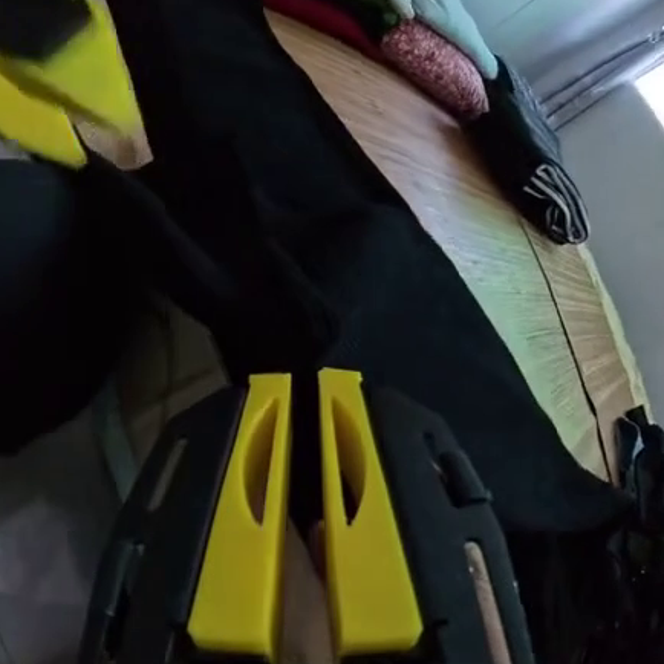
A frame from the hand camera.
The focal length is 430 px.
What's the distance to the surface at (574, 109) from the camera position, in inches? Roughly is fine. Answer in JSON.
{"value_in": 133}

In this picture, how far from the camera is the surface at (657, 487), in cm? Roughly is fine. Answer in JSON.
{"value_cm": 131}

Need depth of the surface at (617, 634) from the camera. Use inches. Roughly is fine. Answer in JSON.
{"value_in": 34}

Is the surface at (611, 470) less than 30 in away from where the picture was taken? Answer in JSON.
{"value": false}

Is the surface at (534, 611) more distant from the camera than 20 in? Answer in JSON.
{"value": true}

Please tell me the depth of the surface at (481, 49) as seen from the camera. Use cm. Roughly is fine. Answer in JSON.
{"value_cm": 135}

